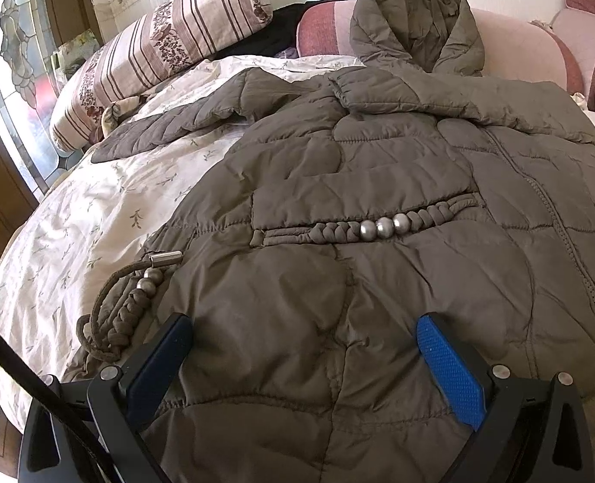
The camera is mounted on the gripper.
Between the floral white bedsheet @ (x=91, y=208) and the olive quilted hooded jacket @ (x=393, y=165), the distance is 33.3 cm.
In the real scene, the spot at (x=241, y=310) and the spot at (x=230, y=102) are separated by 27.3 cm, point to point.
Comparing the olive quilted hooded jacket @ (x=393, y=165) and the floral white bedsheet @ (x=91, y=208), the smaller distance from the camera belongs to the olive quilted hooded jacket.
The picture puts the spot at (x=286, y=326) at a depth of 9.9 cm.
The 3D distance between the spot at (x=286, y=326) and the spot at (x=90, y=271) comes to 15.5 cm.
The spot at (x=230, y=102) has a depth from the camera of 28.5 cm.
The estimated distance from the spot at (x=486, y=55) to the spot at (x=499, y=187) is 56.0 cm.
The spot at (x=241, y=310) sits 10.5 cm from the camera.
